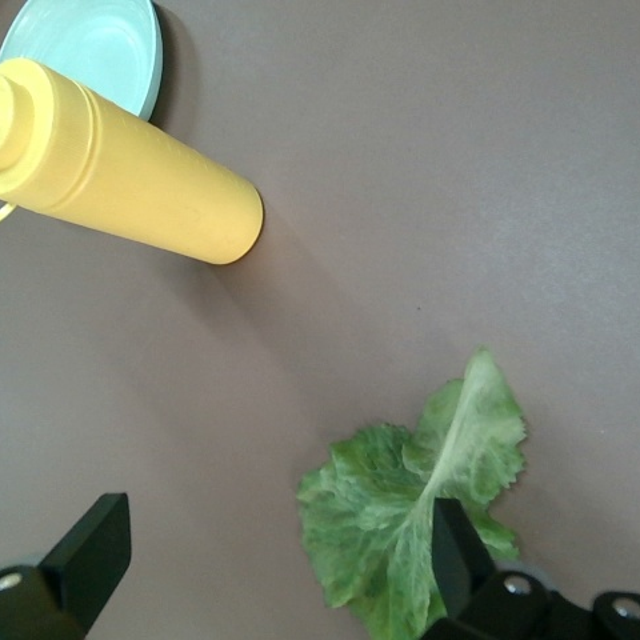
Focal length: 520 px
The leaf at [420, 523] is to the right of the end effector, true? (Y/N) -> Y
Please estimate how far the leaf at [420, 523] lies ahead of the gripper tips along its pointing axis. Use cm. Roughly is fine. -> 10 cm
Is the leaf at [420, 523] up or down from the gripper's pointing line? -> down
